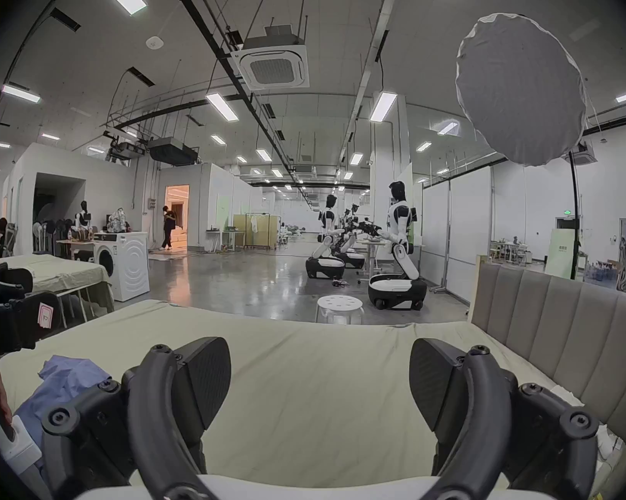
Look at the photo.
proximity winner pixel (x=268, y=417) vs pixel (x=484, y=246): pixel (x=268, y=417)
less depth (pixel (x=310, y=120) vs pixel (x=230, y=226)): pixel (x=310, y=120)
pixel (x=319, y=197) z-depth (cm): 822
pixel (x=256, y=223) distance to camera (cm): 776
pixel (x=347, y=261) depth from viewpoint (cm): 482
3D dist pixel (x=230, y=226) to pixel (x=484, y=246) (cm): 797
